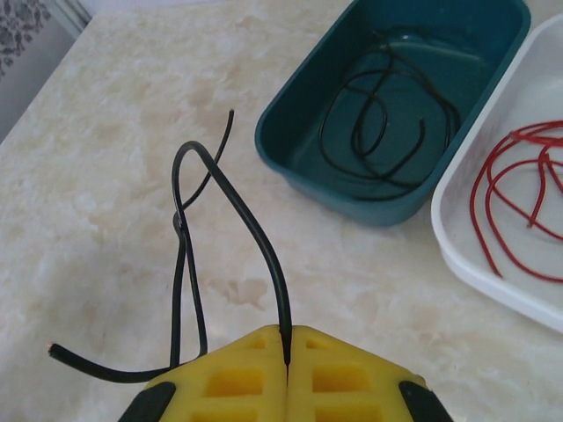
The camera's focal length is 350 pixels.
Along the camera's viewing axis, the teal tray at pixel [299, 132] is 36.0 cm out.
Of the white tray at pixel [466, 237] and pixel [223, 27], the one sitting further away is pixel [223, 27].
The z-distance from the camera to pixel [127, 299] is 35.3 cm.
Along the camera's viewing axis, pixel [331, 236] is 31.7 cm out.
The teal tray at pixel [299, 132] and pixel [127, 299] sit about 24.7 cm from each other.
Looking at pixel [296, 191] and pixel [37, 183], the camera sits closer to pixel [296, 191].
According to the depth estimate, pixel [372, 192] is 32.2 cm from the camera.
